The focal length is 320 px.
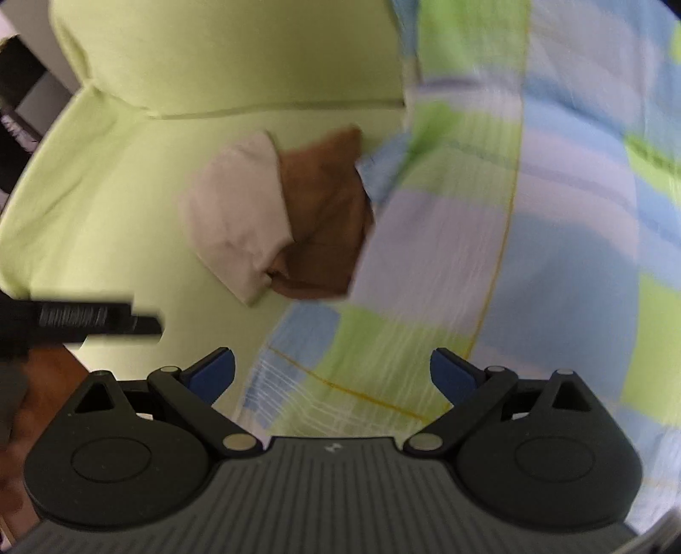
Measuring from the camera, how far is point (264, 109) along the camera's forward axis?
0.47 metres

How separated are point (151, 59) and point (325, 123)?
14.47 inches

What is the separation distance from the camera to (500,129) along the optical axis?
0.31 meters

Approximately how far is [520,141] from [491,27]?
0.473ft

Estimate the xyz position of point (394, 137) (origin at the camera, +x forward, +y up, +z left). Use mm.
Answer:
(361, 178, -70)

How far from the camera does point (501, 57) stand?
10.84 inches

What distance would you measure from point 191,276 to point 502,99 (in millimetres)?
466

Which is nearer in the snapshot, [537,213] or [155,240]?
[537,213]

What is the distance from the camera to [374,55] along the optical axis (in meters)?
0.33

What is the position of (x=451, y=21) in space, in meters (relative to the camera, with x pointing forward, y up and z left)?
(0.256, 0.297, -0.130)

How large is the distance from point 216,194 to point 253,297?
6.92 inches

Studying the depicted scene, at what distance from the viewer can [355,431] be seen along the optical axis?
23.3cm

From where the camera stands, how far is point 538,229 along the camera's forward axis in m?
0.26

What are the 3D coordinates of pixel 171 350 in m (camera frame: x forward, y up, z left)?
(0.342, -0.084, 0.202)

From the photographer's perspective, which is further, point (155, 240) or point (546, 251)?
point (155, 240)

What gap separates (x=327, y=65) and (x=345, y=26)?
2.72 inches

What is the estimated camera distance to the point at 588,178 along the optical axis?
266 millimetres

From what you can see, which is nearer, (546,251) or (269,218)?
(546,251)

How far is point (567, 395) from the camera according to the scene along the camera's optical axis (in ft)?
0.23

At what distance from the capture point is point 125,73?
43.2 centimetres

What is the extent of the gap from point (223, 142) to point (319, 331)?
368 mm
